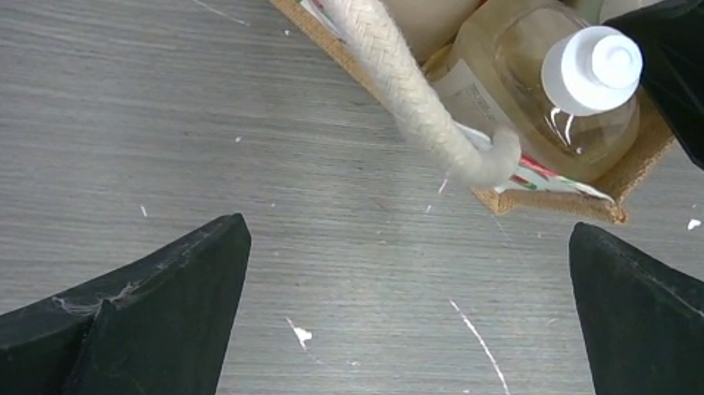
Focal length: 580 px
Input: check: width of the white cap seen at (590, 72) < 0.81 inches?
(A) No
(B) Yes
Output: A
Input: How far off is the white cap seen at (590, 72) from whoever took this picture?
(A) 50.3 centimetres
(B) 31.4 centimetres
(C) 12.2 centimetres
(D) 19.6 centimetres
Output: D
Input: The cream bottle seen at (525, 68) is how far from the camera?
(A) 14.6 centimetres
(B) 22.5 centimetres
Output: B
